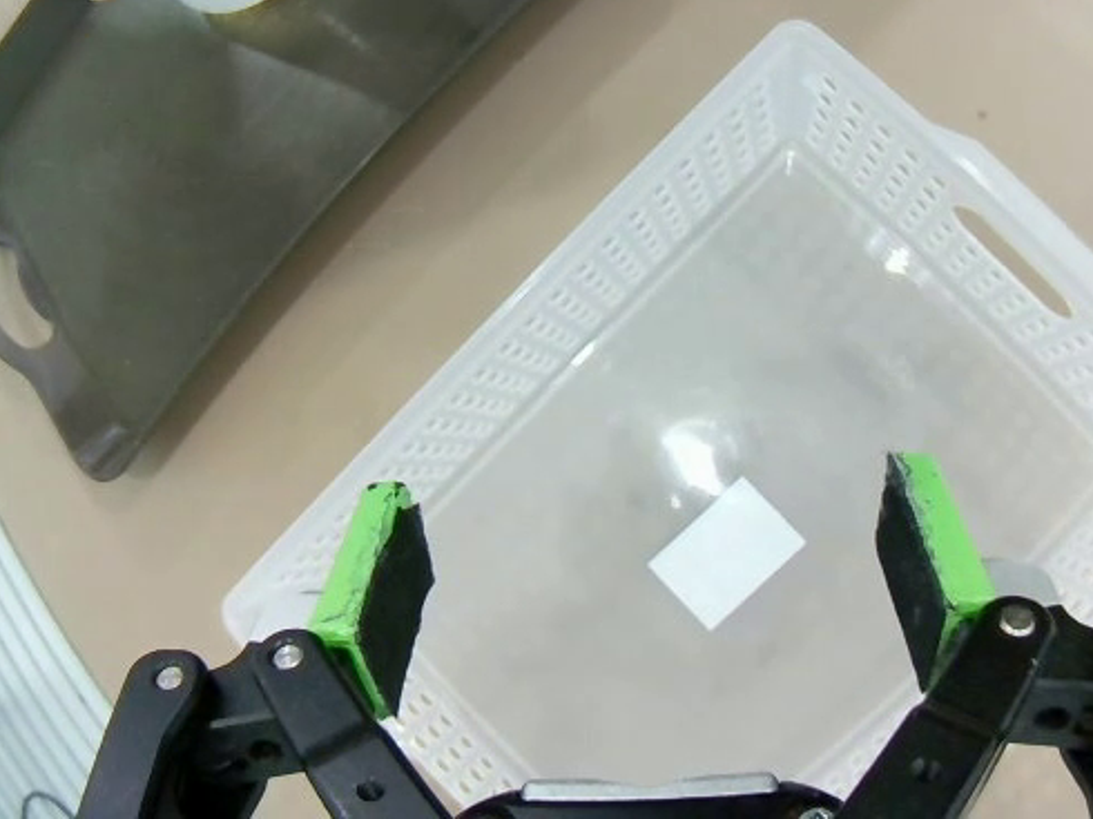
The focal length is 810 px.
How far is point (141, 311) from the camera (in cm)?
35.2
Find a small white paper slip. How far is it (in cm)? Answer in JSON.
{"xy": [739, 541], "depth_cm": 30.0}
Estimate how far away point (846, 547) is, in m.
0.29
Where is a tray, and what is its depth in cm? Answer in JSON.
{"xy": [641, 463], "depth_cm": 30.9}
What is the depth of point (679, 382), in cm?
31.1
